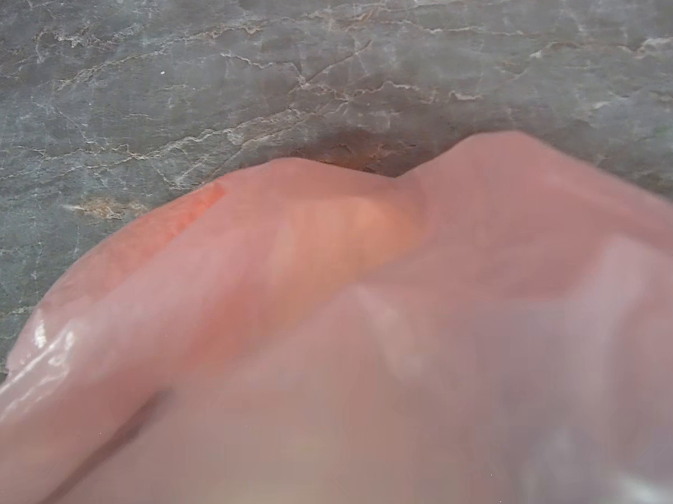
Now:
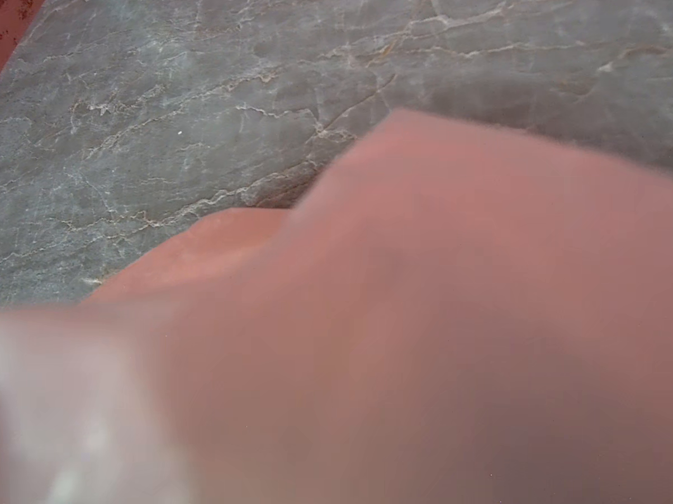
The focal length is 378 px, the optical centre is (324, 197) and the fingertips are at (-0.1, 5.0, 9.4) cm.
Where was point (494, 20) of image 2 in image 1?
[456, 4]
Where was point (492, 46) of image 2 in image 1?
[452, 26]
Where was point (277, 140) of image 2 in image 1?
[262, 88]
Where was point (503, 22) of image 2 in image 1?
[463, 7]
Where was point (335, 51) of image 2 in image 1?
[317, 12]
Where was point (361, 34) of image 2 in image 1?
[342, 0]
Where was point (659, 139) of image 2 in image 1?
[568, 113]
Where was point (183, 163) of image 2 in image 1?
[167, 102]
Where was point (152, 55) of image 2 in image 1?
out of view
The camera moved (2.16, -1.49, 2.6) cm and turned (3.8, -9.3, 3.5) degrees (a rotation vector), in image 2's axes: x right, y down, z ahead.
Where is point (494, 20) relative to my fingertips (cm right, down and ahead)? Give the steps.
In image 1: (456, 4)
Lens distortion: small
With the camera's turn undone = (456, 4) rotated by (-3.8, 9.3, -3.5) degrees = (512, 13)
Disparity in x = 512 - 494 = 18 px
Pixels from centre = 512 - 324 = 188 px
Depth = (focal length * move right - pixels from centre * move ahead) / disparity = (378 * 2.16 - 188 * 2.6) / 18 = (816.48 - 488.8) / 18 = 327.68 / 18 = 18.2 cm
Right of the camera ≈ 8.2 cm
Down from the camera ≈ -8.0 cm
Offset = (right, down, depth) - fingertips = (8.2, -8.0, 18.2) - (-0.1, 5.0, 9.4) = (8.3, -13.0, 8.8) cm
Between the fingers? no
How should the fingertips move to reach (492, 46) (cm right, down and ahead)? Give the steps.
In image 1: (452, 26)
Lens distortion: small, but non-square pixels can throw off triangulation
Depth ≈ 17.5 cm
Right of the camera ≈ 7.8 cm
Down from the camera ≈ -6.6 cm
Offset = (right, down, depth) - fingertips = (7.8, -6.6, 17.5) - (-0.1, 5.0, 9.4) = (7.9, -11.6, 8.1) cm
Between the fingers? no
